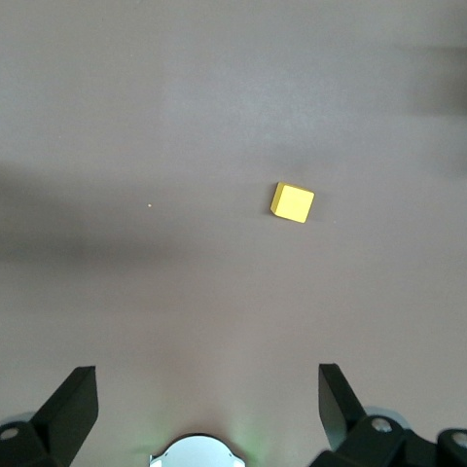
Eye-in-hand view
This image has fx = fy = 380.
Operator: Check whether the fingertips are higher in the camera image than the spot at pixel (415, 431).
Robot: yes
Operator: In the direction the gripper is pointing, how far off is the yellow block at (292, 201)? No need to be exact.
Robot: 424mm
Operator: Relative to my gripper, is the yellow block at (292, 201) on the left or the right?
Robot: right
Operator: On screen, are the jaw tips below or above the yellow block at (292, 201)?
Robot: below
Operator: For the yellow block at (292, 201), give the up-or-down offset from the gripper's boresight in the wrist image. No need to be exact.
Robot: 62mm up
